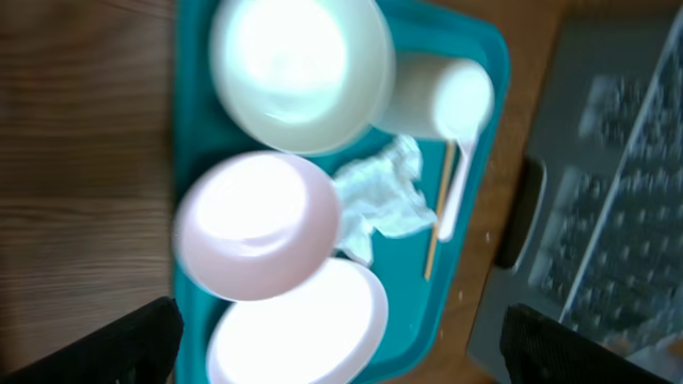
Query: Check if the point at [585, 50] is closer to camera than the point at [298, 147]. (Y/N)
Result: N
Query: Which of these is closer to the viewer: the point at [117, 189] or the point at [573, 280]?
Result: Measured from the camera, the closer of the point at [117, 189] and the point at [573, 280] is the point at [117, 189].
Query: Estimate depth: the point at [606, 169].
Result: Looking through the camera, the point at [606, 169] is about 35.0 centimeters away.
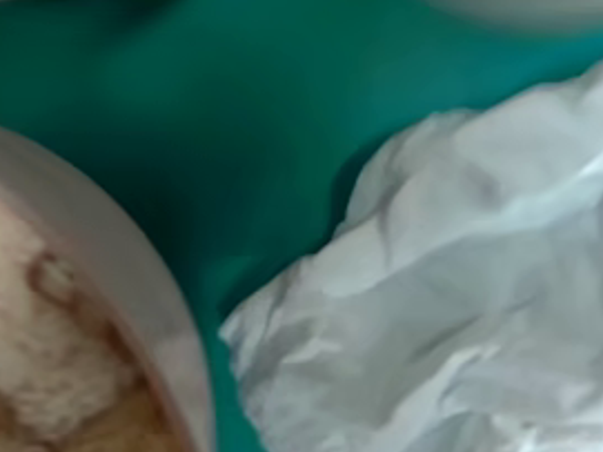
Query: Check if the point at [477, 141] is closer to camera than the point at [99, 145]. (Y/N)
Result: Y
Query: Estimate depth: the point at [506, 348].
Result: Looking through the camera, the point at [506, 348] is about 12.1 centimeters away.
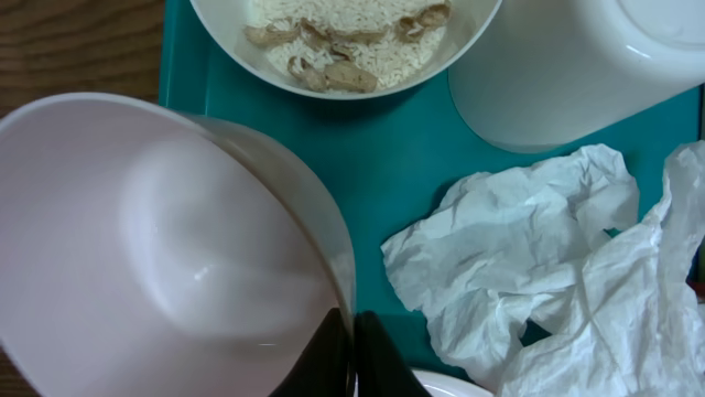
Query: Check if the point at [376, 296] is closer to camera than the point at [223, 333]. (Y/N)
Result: N
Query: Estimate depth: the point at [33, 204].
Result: Looking through the camera, the point at [33, 204] is about 9.7 centimeters away.
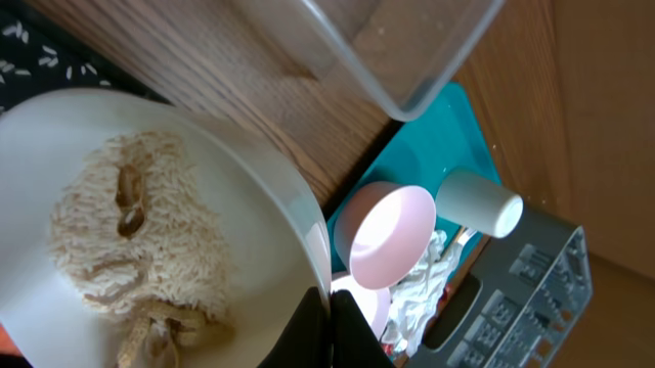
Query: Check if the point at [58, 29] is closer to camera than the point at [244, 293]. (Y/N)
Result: N
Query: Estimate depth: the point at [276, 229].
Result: Looking through the camera, the point at [276, 229] is about 12.4 centimeters away.
